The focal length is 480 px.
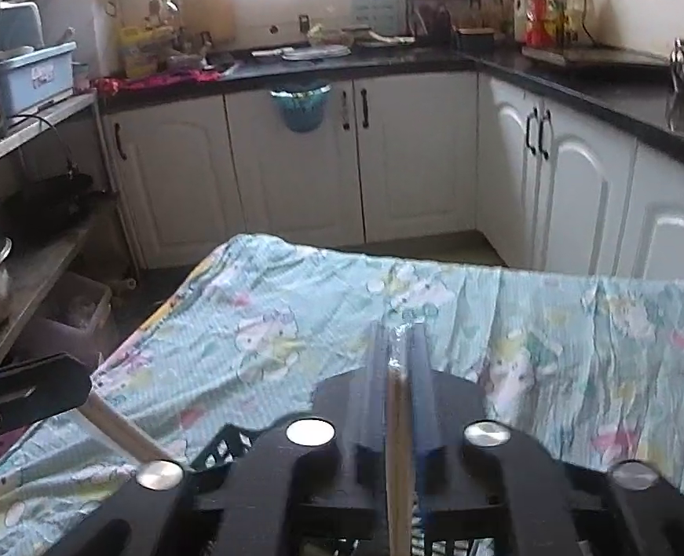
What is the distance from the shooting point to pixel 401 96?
4.719 ft

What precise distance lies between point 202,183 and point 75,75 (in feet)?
1.93

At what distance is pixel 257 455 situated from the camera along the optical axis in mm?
78

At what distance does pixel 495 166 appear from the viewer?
143.3 centimetres

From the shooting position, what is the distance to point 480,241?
167.7 cm

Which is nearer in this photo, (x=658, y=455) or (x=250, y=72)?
(x=658, y=455)

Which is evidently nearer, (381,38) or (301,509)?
(301,509)

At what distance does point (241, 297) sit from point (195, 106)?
994 mm

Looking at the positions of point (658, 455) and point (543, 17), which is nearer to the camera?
point (658, 455)

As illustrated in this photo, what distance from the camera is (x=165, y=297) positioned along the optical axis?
1.58 metres

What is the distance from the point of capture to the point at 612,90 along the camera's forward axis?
868 millimetres

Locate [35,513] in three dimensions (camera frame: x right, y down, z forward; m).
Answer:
(-0.300, 0.235, 0.356)

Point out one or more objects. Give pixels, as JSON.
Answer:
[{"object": "wooden chopstick", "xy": [398, 490]}]

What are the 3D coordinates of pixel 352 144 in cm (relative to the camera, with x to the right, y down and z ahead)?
(3.2, -42.6, 151.1)

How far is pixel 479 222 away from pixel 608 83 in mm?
786

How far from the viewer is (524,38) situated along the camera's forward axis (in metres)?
1.57

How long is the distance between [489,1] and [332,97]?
0.90m

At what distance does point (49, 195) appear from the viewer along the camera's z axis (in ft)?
4.28
